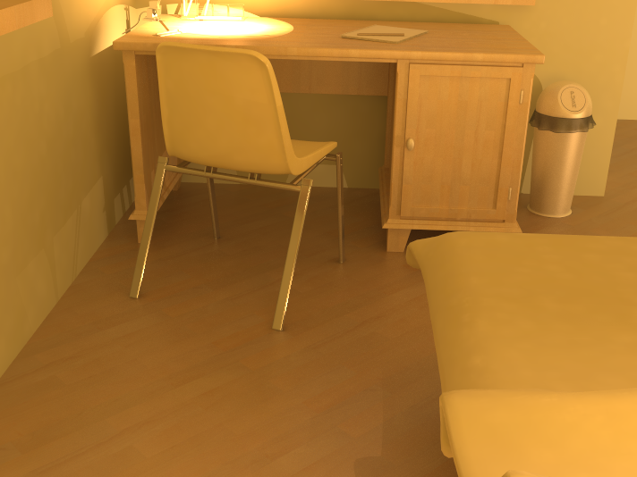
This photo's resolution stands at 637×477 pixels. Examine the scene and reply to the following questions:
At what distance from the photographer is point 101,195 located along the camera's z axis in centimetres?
287

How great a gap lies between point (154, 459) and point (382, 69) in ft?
6.42

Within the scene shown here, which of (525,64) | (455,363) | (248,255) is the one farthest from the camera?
(248,255)

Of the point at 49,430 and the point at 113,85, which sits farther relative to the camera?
the point at 113,85

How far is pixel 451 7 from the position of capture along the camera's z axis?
3.17 m

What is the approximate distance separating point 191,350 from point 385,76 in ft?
5.02

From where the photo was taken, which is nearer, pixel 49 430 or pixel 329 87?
pixel 49 430

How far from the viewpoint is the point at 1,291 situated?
2.07 metres

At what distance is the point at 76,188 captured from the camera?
2.60m

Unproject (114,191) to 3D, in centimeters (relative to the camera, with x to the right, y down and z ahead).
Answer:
(-77, -18, 302)

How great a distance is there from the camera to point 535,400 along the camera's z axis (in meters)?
1.19

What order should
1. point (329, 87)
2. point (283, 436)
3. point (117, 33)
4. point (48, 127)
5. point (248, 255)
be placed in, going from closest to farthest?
point (283, 436) → point (48, 127) → point (248, 255) → point (117, 33) → point (329, 87)

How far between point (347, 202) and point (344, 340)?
1141 mm

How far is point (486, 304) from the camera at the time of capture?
1577 millimetres

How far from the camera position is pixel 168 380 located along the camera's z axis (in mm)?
2070

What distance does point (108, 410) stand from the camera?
6.40 feet

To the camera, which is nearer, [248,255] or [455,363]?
[455,363]

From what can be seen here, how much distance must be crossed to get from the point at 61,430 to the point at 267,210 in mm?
1514

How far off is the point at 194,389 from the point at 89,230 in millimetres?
950

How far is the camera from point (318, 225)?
3078mm

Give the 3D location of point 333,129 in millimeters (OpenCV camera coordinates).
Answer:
(64, -467, 3391)

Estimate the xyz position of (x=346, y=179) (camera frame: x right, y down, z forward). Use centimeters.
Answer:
(12, -26, 348)

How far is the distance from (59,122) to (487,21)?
172cm
